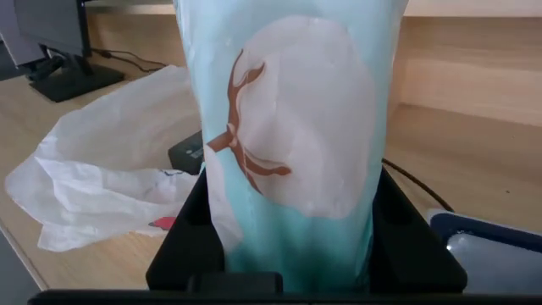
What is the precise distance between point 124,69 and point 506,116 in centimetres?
89.6

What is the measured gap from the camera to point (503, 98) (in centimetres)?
39.7

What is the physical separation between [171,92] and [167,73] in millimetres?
29

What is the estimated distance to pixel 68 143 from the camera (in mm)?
269

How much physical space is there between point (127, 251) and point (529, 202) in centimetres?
42.0

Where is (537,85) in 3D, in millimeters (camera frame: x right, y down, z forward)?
(362, -91, 369)

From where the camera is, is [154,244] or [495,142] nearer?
[154,244]

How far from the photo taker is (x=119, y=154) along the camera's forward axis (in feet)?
1.087

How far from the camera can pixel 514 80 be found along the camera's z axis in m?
0.379

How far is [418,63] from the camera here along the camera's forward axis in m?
0.435

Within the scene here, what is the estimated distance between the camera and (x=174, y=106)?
0.416 metres

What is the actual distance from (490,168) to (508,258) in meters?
0.215

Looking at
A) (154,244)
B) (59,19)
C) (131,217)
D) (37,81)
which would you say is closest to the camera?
(131,217)

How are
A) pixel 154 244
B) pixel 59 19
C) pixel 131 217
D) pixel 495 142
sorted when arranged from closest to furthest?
pixel 131 217, pixel 154 244, pixel 495 142, pixel 59 19

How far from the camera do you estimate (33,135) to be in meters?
0.512

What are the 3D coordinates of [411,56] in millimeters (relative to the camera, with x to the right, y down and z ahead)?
(225, -152, 435)

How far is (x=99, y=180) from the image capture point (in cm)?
21.0

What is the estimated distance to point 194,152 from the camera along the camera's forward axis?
1.101ft

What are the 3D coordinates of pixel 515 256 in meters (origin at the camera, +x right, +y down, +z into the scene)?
(0.151, 0.064, 0.168)

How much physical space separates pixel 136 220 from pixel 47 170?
85mm

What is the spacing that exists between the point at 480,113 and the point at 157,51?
77.8 cm

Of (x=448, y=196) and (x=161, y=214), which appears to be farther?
(x=448, y=196)

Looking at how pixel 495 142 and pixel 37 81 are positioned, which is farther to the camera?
pixel 37 81
